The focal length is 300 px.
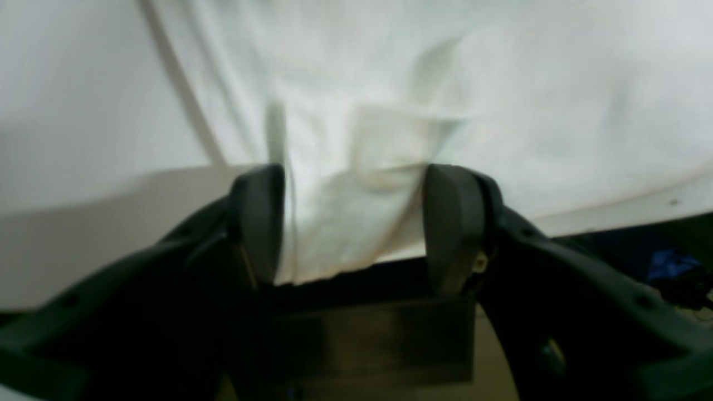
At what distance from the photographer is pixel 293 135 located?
0.114m

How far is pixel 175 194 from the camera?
12.2cm

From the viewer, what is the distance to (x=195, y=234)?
75mm

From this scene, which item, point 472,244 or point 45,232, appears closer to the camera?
point 472,244

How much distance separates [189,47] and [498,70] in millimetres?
106

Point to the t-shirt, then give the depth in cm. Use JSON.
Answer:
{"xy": [390, 100], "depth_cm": 10.9}

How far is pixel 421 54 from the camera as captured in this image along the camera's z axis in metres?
0.104

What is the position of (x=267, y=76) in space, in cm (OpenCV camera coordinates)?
(-3.3, -4.4, 10.5)

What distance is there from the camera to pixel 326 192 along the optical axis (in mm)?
111

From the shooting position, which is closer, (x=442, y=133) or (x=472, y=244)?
(x=472, y=244)

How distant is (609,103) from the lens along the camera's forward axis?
108mm

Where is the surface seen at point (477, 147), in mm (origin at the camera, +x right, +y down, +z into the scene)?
(44, -22, 117)

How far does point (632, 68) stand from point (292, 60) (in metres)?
0.117

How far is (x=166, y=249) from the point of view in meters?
0.067

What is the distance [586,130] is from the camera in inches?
4.45

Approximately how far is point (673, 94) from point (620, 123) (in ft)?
0.061

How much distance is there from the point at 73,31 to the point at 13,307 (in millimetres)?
147

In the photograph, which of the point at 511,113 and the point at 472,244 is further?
the point at 511,113
